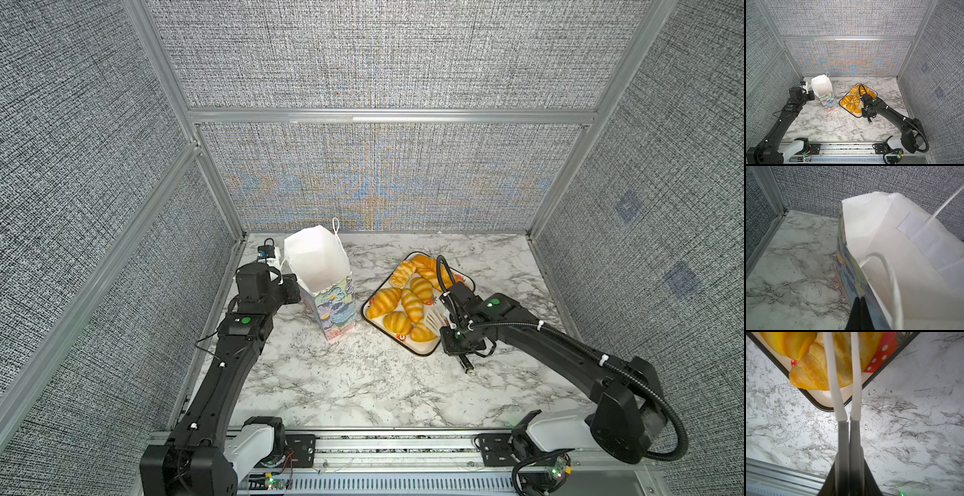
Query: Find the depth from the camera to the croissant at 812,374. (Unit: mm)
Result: 112 millimeters
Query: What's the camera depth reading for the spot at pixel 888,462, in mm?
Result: 212 millimeters
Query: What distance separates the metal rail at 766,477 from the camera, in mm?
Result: 266 millimeters
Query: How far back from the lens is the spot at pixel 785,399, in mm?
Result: 184 millimeters
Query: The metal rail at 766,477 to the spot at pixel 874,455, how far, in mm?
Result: 322 millimeters
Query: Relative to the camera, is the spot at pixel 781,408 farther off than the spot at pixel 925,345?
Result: Yep
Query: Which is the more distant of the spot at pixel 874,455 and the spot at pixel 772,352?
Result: The spot at pixel 874,455
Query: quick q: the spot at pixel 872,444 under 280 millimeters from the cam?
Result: Yep
